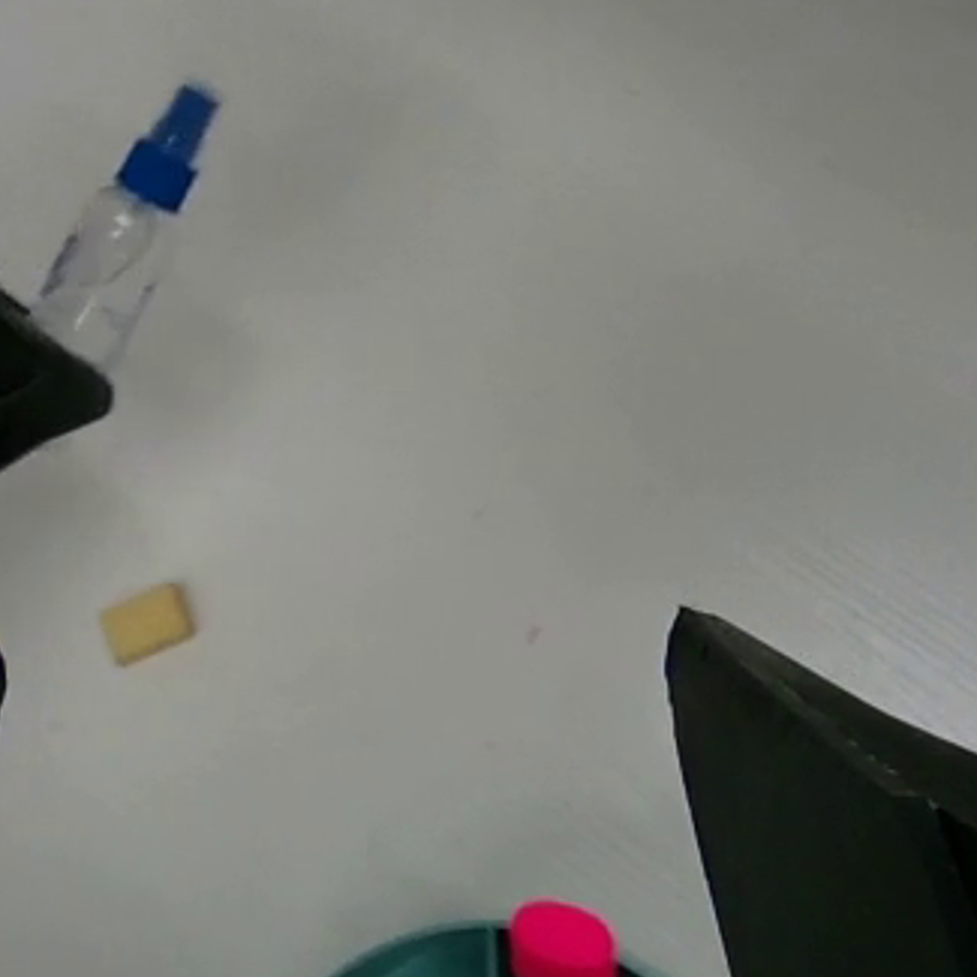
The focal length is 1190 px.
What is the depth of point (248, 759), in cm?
45.3
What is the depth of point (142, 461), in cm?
50.4
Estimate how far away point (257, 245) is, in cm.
52.4
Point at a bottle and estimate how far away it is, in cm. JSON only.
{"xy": [103, 278], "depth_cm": 35.8}
